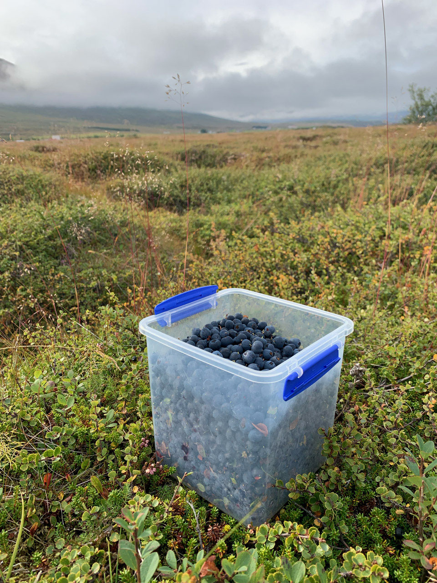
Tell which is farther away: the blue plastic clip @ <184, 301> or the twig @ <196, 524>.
The blue plastic clip is farther.
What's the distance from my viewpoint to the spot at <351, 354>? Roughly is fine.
It's roughly 65 centimetres from the lens.
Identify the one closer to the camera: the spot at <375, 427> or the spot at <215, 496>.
Closer: the spot at <215, 496>
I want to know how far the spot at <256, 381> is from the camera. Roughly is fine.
Close to 36 centimetres.
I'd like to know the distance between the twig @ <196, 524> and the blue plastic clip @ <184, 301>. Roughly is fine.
Close to 21 centimetres.
